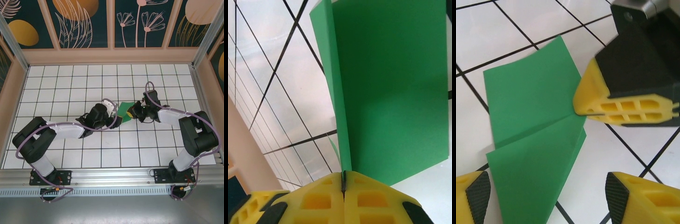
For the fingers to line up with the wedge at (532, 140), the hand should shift 0.015 m left.
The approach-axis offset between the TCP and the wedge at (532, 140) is 0.081 m.
